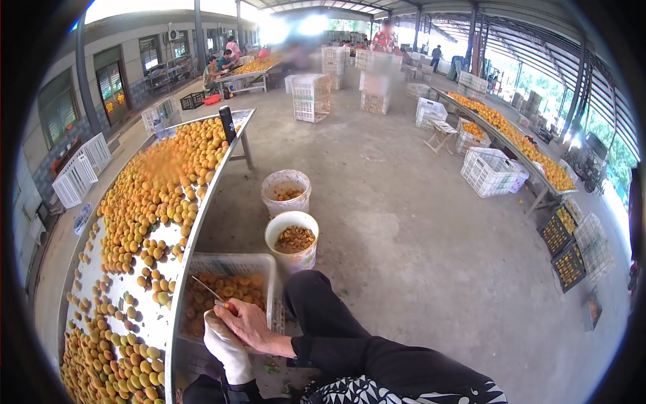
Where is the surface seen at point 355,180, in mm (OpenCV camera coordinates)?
(173, -245, 1457)

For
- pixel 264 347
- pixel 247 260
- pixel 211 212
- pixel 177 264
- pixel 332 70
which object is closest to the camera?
pixel 264 347

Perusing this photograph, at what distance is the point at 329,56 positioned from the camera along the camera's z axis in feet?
8.140

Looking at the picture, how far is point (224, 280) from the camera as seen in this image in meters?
0.809

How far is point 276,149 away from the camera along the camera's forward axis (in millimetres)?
1710

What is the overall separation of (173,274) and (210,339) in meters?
0.397

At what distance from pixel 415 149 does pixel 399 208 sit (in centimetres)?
84.3

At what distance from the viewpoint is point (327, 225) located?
1192mm

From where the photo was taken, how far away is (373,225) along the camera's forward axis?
1194 mm

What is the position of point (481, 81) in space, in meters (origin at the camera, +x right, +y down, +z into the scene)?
(2.608, -2.307, 2.286)

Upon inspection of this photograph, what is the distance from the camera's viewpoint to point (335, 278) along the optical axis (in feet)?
3.186

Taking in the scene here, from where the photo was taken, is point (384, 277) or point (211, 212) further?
point (211, 212)

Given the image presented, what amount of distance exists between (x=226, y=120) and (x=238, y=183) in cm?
58.9

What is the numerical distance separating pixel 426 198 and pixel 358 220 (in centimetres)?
53.0

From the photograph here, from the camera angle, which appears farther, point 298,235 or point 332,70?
point 332,70

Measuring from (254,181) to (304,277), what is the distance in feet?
3.744

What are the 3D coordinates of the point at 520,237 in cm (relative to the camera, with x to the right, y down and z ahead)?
(141.9, 16.3, 105.2)

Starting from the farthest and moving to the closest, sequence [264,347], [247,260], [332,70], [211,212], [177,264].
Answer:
1. [332,70]
2. [211,212]
3. [247,260]
4. [177,264]
5. [264,347]

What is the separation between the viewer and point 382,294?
0.887 meters

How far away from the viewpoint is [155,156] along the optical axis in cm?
98.8

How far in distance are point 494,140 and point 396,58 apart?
177.8 cm

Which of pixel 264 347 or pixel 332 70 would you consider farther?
pixel 332 70

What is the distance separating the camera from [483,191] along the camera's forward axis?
1.299m
